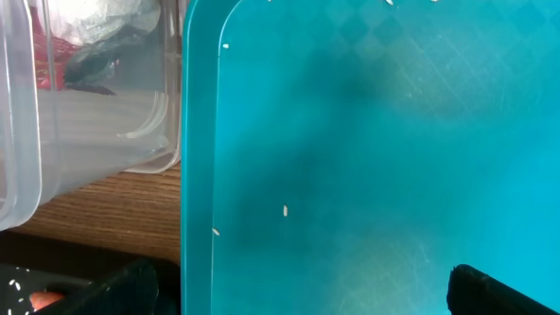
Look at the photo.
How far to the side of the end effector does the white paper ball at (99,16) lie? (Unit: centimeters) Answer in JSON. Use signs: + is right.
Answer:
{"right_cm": -9.1}
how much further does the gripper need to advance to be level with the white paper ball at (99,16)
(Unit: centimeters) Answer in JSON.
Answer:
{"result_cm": 8.3}
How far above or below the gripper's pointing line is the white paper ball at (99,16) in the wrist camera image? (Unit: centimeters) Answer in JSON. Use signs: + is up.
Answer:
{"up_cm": 7.3}
